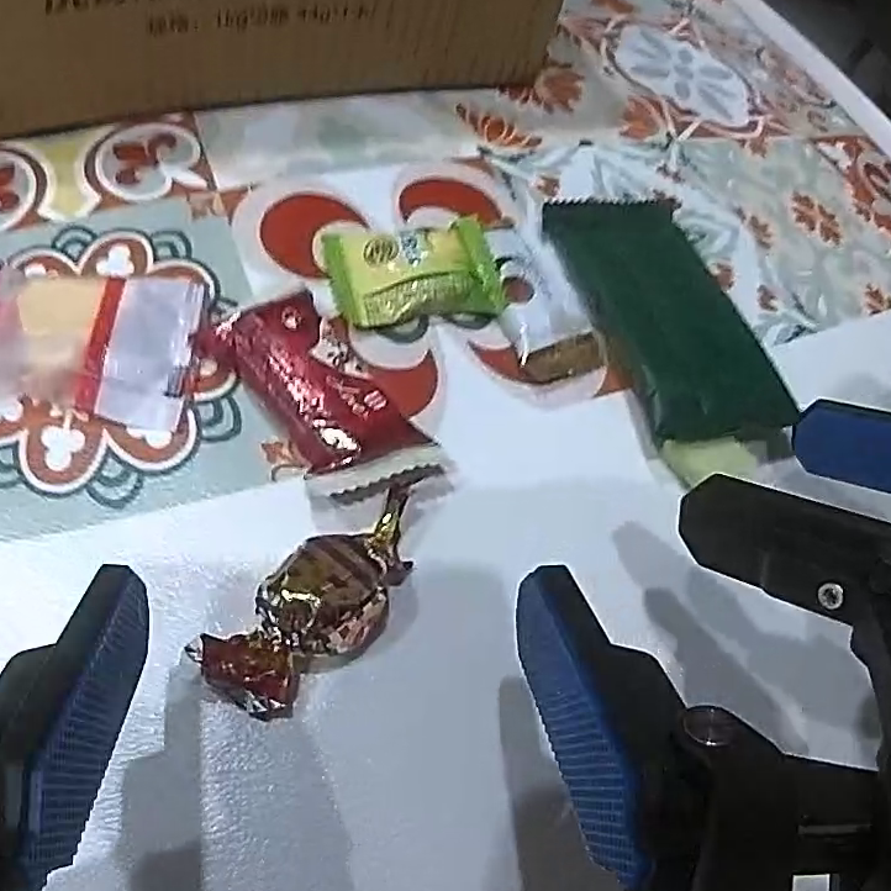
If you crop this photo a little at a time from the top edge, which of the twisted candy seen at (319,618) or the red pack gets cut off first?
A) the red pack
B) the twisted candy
A) the red pack
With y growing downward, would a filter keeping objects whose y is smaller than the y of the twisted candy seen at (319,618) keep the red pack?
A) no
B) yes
B) yes
